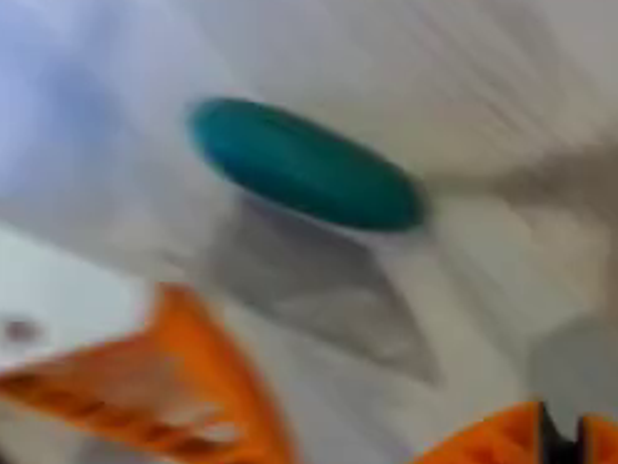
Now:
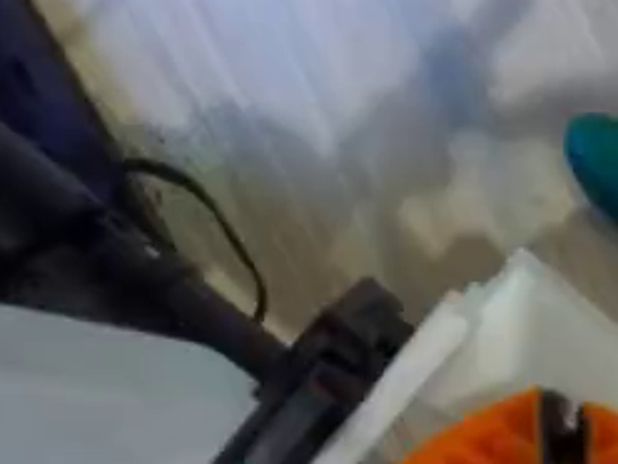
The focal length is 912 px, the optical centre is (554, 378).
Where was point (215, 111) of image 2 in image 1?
out of view
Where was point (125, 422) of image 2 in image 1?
out of view
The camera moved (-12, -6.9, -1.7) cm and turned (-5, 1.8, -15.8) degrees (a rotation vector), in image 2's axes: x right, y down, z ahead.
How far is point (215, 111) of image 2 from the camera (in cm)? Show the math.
Match in image 1: out of view, so can't triangulate
Depth by eye: about 37.2 cm
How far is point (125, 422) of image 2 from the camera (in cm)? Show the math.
Match in image 1: out of view, so can't triangulate
Depth by eye: about 16.7 cm
